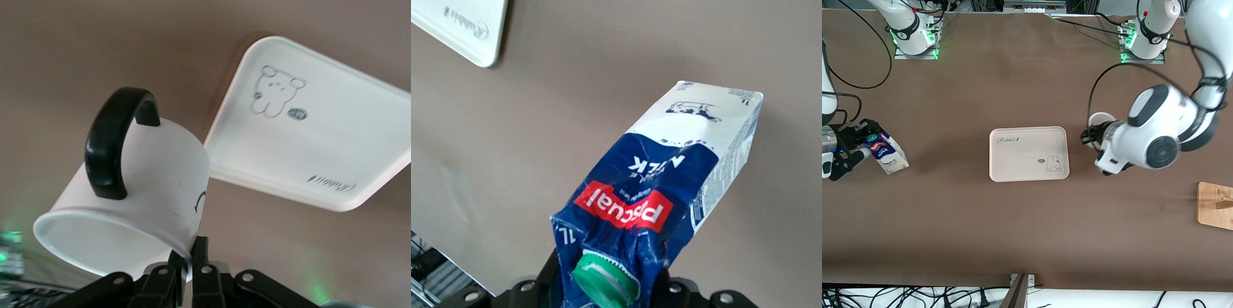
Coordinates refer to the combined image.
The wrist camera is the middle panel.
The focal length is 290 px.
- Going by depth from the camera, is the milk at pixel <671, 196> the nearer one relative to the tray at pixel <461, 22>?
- Yep.
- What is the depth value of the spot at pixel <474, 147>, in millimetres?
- 570 mm.
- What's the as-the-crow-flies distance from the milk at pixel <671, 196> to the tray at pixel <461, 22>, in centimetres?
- 47.6 cm.
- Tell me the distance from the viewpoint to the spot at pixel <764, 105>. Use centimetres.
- 32.0 cm.
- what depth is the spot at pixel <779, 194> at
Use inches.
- 13.9 in.
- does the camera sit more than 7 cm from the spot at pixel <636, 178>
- Yep.
